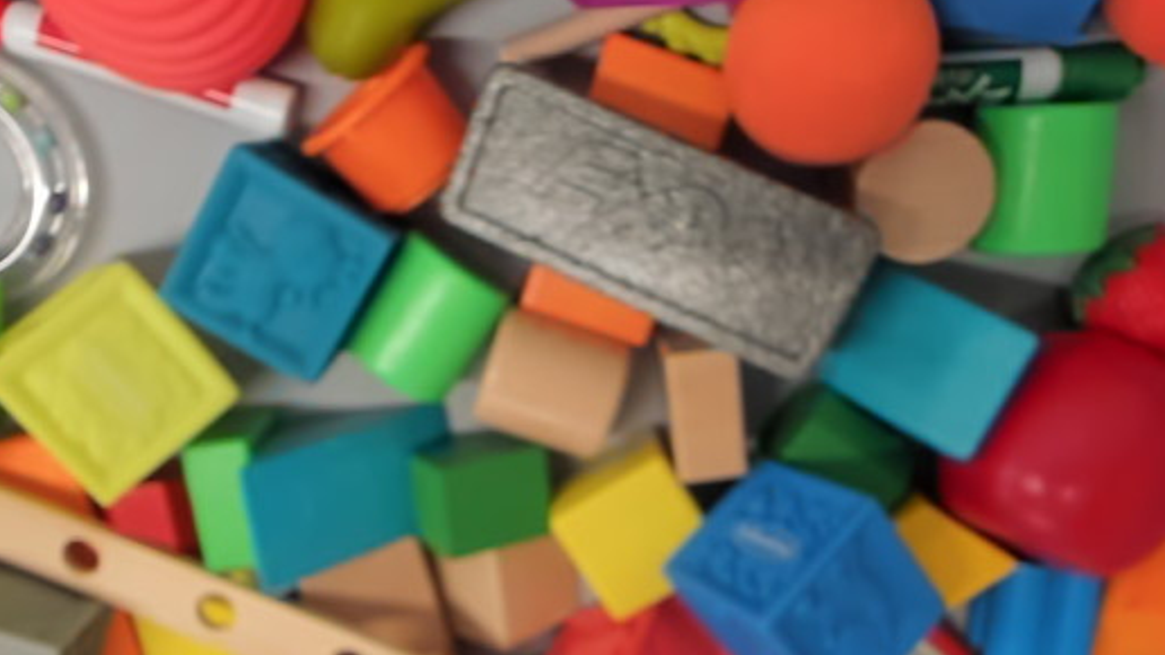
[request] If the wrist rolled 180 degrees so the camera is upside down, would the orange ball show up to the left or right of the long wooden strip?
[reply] Left.
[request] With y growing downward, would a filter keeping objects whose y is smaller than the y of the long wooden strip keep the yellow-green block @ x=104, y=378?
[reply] Yes.
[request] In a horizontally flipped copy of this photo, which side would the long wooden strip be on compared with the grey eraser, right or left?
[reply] Right.
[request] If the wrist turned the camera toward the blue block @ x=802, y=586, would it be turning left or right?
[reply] Right.
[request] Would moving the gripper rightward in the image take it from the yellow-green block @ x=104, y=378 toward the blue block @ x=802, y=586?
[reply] Yes.
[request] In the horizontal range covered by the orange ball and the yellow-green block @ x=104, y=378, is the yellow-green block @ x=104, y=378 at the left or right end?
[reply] Left.
